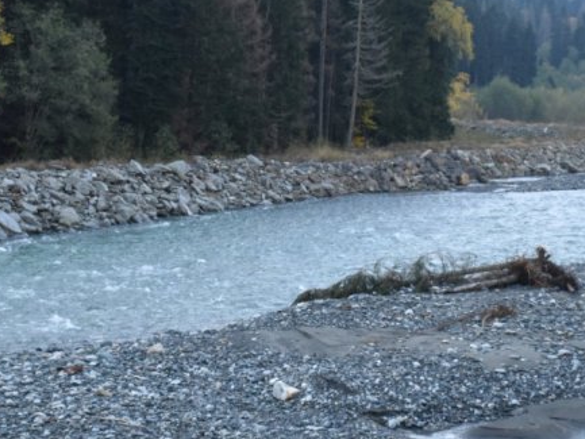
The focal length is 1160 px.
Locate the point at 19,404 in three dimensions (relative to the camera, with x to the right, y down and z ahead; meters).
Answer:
(-3.17, 2.14, 13.54)

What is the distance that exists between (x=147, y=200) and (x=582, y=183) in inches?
1036

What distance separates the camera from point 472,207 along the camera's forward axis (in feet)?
145

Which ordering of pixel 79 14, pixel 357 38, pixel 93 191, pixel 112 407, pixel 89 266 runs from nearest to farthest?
pixel 112 407, pixel 89 266, pixel 93 191, pixel 79 14, pixel 357 38

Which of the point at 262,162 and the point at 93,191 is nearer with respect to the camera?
the point at 93,191

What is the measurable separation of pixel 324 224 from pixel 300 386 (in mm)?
23699

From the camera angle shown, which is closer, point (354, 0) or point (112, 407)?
point (112, 407)

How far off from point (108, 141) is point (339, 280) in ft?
76.2

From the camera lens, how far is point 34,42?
146 feet

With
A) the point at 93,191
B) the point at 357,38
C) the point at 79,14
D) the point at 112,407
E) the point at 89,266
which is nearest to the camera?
the point at 112,407

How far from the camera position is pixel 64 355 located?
16.4 m

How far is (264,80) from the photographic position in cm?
5589

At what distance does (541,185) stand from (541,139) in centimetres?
2273

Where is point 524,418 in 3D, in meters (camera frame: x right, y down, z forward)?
(2.80, 2.38, 14.33)

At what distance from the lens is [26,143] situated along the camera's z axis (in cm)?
4396

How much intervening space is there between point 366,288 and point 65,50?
2539 cm

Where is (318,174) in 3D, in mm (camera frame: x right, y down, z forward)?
(1125, -2006, 51525)

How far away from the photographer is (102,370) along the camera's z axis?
15334mm

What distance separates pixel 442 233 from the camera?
35321mm

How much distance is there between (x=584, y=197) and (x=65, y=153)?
2127 cm

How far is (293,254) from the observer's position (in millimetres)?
30458

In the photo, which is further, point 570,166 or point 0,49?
point 570,166

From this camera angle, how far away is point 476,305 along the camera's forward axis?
20133 mm
